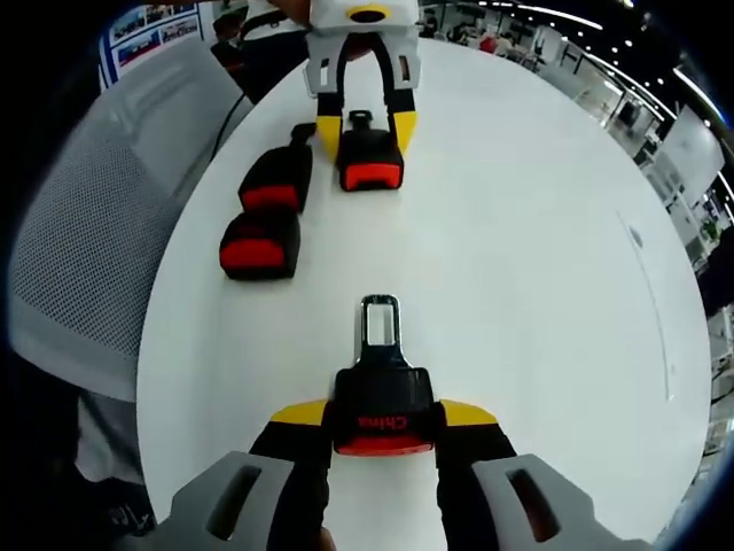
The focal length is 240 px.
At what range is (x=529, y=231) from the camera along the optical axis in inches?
7.42

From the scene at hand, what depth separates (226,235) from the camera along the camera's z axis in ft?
0.452

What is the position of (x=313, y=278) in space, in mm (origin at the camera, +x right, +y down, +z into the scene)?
(-41, -4, 161)

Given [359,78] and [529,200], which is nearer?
[529,200]

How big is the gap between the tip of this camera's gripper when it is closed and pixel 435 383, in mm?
34

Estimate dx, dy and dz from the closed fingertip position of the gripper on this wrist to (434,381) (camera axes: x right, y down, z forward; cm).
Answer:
(3.2, -0.4, 1.0)

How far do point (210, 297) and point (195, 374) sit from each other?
0.058 metres

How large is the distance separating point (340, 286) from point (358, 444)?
98 mm

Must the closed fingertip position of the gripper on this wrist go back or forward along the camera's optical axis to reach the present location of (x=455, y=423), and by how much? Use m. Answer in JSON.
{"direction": "back", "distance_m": 0.044}

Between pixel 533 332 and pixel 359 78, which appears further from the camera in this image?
pixel 359 78

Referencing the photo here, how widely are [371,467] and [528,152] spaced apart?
0.392 metres

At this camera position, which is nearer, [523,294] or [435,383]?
[435,383]

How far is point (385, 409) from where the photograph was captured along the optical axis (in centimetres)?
10.7

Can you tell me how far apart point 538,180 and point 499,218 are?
0.114 metres

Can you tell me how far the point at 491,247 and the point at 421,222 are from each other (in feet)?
0.198

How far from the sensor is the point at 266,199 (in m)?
0.159

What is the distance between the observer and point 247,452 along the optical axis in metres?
0.110

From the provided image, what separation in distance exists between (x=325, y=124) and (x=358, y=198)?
0.078 metres

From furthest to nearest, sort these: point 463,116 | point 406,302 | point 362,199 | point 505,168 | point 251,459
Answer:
point 463,116 → point 505,168 → point 362,199 → point 406,302 → point 251,459

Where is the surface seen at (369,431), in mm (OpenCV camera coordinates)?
(-2, 69, 100)

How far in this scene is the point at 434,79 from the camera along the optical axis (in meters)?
0.363

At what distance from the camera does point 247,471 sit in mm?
47

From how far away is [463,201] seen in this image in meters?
0.198

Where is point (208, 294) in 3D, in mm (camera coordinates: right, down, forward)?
(-125, 7, 153)

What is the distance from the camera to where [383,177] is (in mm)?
181

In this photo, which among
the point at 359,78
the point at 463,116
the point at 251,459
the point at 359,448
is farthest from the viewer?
the point at 359,78

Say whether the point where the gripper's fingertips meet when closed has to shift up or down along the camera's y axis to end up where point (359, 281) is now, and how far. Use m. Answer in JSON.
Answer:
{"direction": "up", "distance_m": 0.064}
